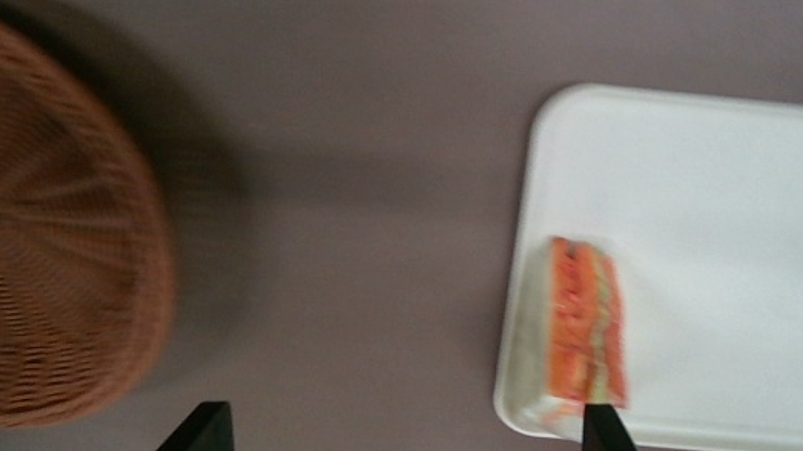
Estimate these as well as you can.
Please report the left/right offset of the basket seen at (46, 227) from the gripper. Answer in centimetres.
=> Just about 25.6 cm left.
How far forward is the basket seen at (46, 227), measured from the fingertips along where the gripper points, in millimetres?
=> 231 mm.
